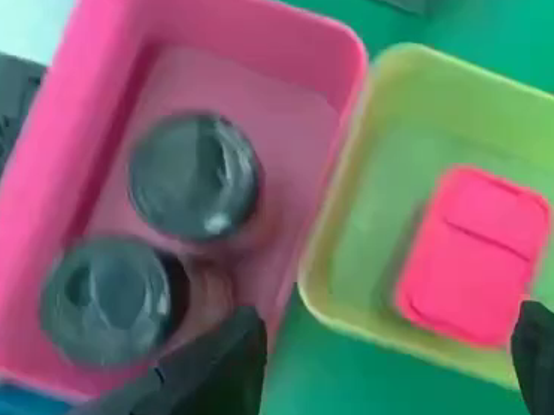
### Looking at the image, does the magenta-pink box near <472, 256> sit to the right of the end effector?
yes

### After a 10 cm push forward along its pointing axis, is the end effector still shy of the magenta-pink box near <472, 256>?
no

